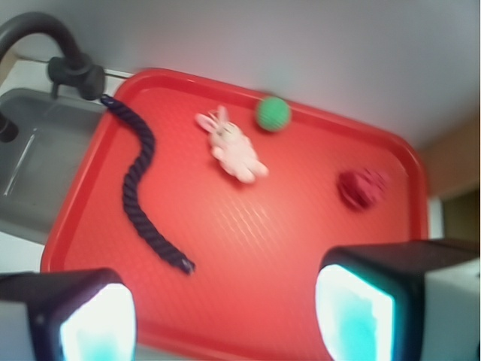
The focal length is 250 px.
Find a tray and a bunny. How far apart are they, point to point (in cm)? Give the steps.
Tray: at (258, 238), depth ≈ 26.8 cm
Bunny: at (233, 150), depth ≈ 26.5 cm
Difference in the image plane ≈ 9.9 cm
Depth difference = 26.8 − 26.5 = 0.3 cm
Total distance = √(difference in the image plane² + depth difference²) = √(9.9² + 0.3²) = 9.9 cm
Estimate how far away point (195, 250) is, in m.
0.258
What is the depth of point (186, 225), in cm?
26.4
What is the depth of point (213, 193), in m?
0.276
